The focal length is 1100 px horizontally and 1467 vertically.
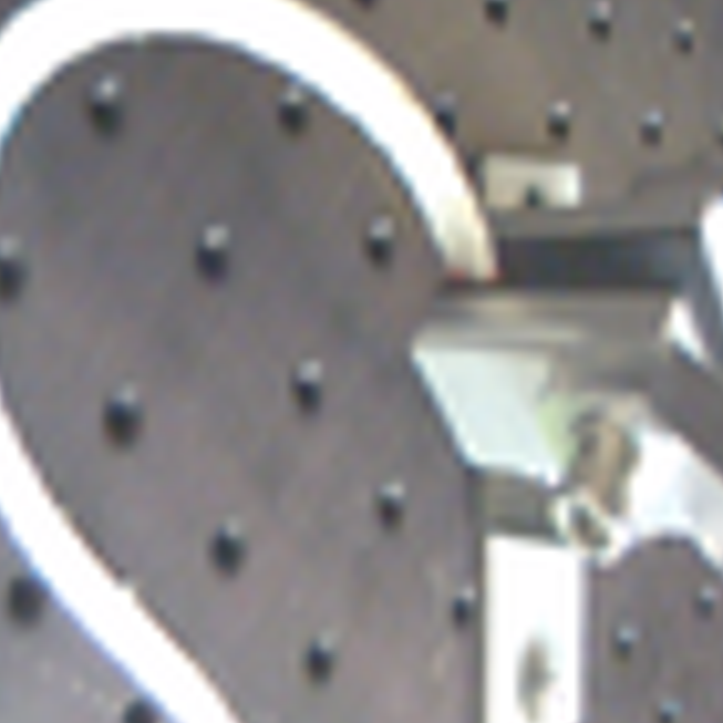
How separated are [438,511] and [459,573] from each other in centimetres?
1.1

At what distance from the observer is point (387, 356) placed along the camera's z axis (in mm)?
192

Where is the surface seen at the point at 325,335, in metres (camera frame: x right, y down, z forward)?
(-0.006, -0.003, 0.183)

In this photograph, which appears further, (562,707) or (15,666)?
(562,707)

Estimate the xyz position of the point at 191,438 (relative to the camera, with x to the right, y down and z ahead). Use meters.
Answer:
(-0.026, 0.009, 0.166)

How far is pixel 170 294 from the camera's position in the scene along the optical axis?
0.163 m

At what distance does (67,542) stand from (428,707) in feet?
0.267

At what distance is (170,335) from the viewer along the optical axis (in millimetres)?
163

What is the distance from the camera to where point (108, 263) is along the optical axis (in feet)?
0.513

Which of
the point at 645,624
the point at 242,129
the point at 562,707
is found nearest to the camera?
the point at 242,129

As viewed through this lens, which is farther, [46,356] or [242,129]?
[242,129]

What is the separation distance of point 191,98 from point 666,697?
15.9 cm

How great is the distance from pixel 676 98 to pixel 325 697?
0.140 metres

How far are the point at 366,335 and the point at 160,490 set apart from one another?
45mm

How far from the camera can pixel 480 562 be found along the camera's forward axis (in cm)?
20.6

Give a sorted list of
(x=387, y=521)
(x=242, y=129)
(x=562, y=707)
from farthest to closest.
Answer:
1. (x=562, y=707)
2. (x=387, y=521)
3. (x=242, y=129)

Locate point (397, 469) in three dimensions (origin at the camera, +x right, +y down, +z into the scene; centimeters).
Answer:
(0.6, 1.4, 19.4)

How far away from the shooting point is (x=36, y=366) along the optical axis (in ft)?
0.488

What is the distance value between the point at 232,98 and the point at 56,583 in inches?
2.50

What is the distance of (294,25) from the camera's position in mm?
124

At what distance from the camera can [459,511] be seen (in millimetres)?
204

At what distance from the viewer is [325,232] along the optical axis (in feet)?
0.600

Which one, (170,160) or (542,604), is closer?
(170,160)
